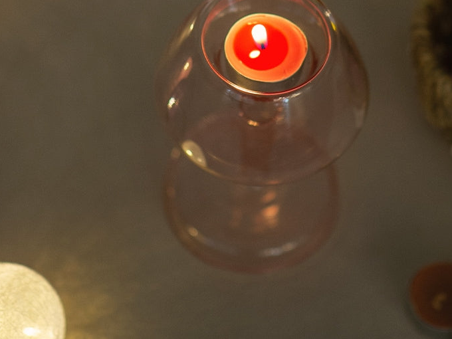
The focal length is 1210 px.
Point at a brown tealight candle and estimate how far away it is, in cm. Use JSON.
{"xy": [443, 294], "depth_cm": 63.0}
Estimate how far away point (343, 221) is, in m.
0.67
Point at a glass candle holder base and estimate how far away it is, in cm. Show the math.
Location: (248, 216)
Edge pixels: (166, 208), (335, 225)
Span in pixels = √((335 − 166)² + (225 − 208)²) = 170 px
Real span ≈ 9.3 cm
Distance from the camera = focal length × real span ÷ span in pixels = 1210 × 9.3 ÷ 170 = 66.2 cm
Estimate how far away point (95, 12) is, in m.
0.74
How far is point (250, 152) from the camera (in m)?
0.56
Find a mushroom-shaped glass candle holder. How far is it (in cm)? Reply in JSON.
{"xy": [258, 123], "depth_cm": 55.8}
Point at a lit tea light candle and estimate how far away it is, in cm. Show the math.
Location: (266, 48)
Edge pixels: (225, 43), (306, 52)
Span in pixels = √((306 − 225)² + (52 − 43)²) = 81 px
Real span ≈ 3.7 cm
Distance from the camera = focal length × real span ÷ span in pixels = 1210 × 3.7 ÷ 81 = 55.3 cm
